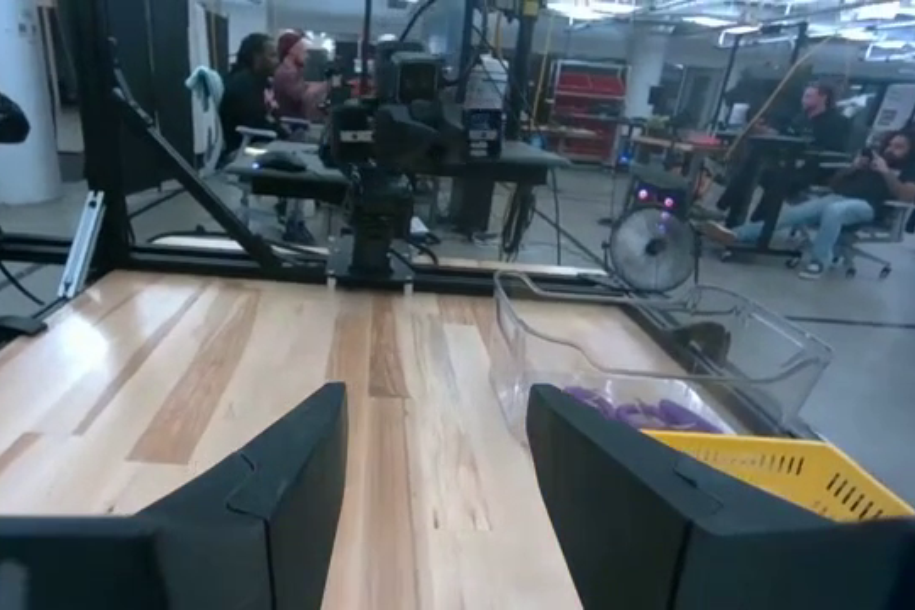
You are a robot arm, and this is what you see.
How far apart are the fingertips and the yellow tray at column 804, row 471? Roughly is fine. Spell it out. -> seventeen inches
